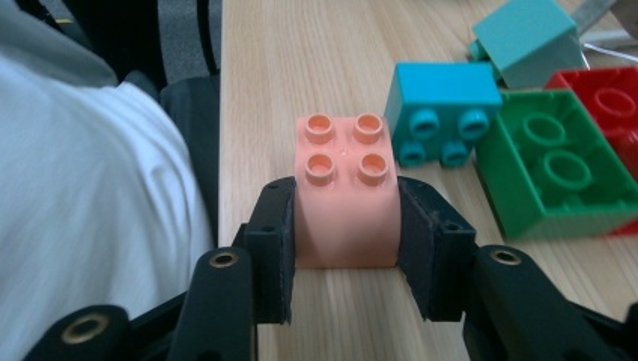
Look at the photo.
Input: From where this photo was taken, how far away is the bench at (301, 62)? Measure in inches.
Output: 6.2 inches
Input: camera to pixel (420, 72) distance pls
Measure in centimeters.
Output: 10.8 centimeters
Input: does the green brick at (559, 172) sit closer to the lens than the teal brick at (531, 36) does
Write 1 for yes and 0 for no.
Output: 1
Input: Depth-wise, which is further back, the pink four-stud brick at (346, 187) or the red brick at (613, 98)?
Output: The red brick
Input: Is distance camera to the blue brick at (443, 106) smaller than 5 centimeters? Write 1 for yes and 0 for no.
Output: 0
